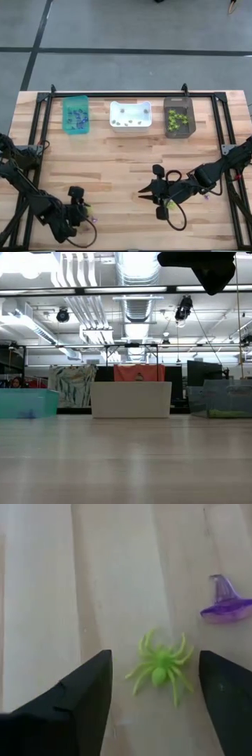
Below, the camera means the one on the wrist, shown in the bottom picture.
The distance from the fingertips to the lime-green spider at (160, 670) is 6 mm.
